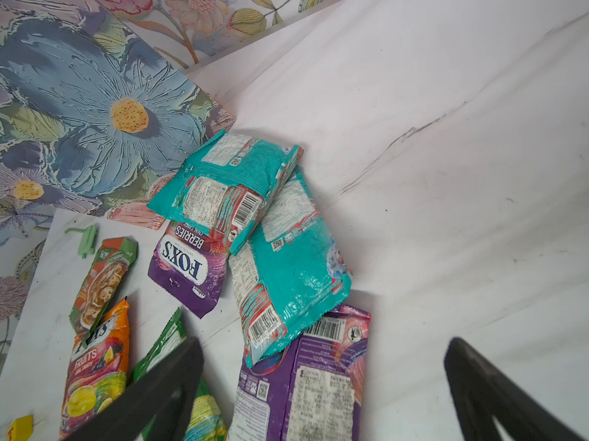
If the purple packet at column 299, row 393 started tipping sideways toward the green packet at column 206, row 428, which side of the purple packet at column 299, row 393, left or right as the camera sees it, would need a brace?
Left

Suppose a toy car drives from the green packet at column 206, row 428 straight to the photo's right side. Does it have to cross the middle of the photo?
Yes

